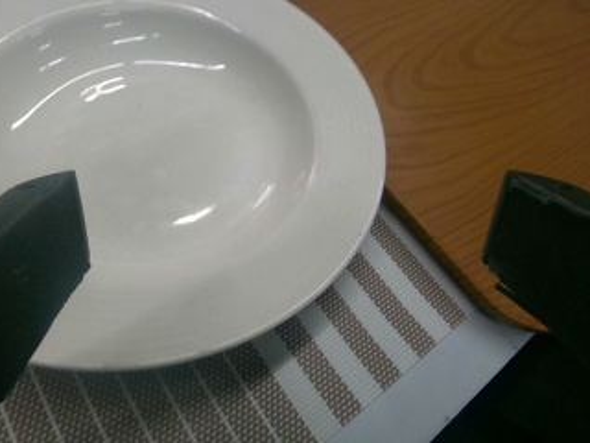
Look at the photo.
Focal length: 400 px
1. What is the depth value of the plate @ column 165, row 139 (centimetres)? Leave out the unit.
19
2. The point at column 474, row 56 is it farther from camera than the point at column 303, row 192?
yes
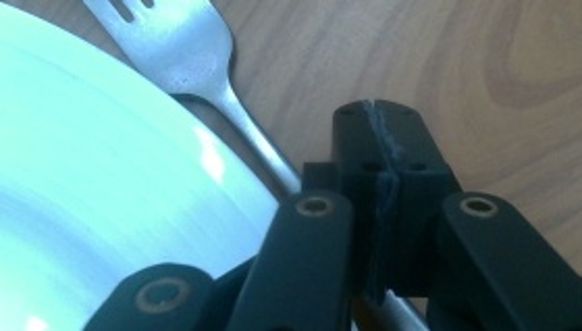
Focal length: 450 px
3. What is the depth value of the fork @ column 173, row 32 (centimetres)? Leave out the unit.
11
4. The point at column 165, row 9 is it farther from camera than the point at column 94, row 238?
yes
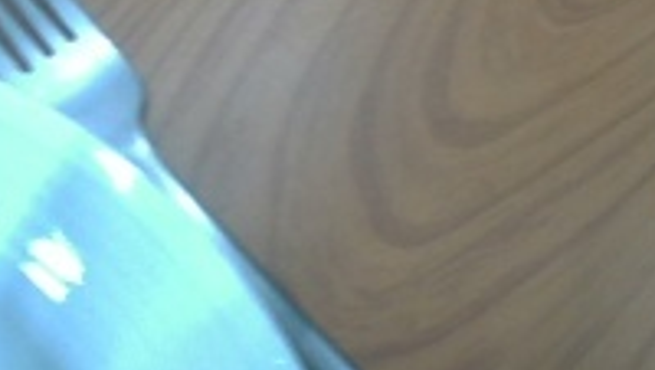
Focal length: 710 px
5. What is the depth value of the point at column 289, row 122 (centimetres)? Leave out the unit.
15
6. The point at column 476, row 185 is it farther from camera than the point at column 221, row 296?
yes
